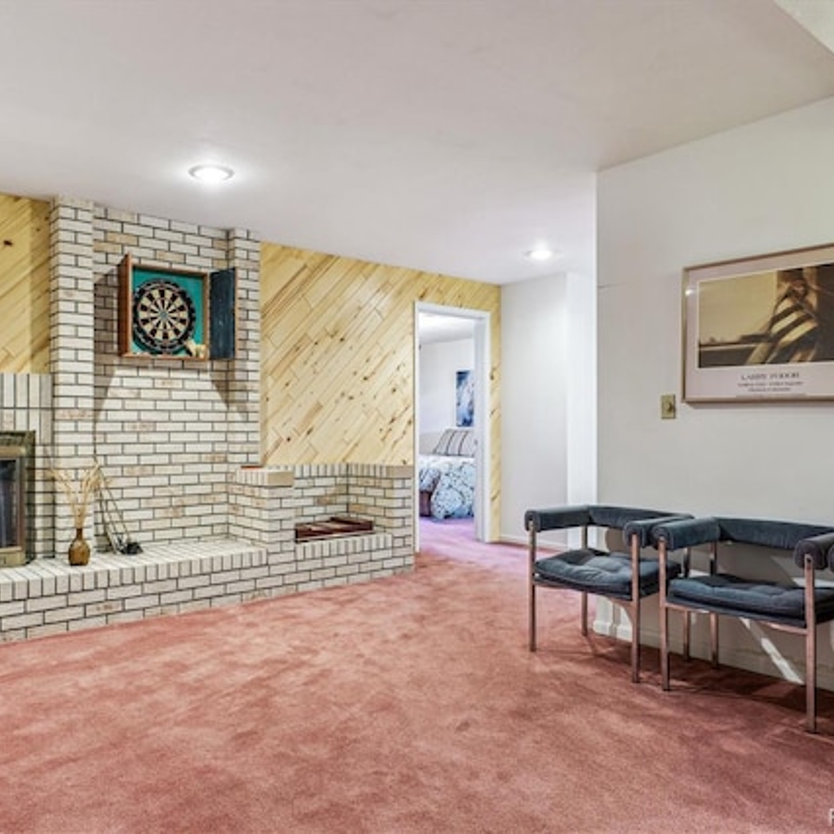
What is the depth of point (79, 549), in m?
4.035
